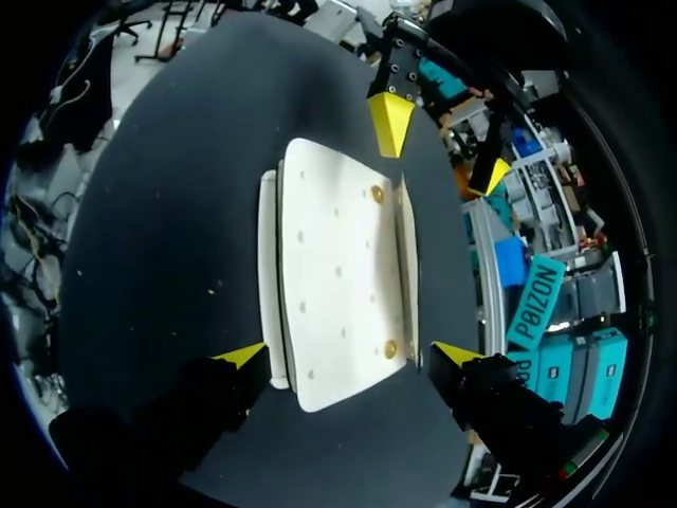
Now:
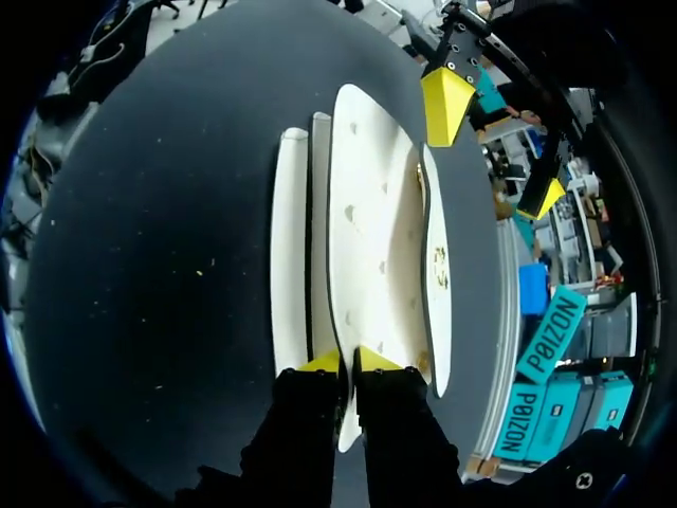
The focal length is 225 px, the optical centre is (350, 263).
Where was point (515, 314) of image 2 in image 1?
[497, 288]
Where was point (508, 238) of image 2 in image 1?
[480, 217]
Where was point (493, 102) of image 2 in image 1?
[453, 86]
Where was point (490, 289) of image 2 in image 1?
[460, 269]
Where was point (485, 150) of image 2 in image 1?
[451, 134]
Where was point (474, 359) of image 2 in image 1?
[453, 334]
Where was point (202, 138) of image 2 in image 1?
[192, 190]
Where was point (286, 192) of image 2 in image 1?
[264, 223]
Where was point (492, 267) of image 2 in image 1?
[460, 249]
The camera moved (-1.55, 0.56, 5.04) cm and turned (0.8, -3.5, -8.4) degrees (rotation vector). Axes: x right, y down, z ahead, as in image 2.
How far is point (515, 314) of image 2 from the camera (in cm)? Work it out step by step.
In image 1: (497, 288)
Lens distortion: too large to triangulate
Depth ≈ 65.2 cm
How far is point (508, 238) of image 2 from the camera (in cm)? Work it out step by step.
In image 1: (480, 217)
Lens distortion: too large to triangulate
Depth ≈ 73.9 cm
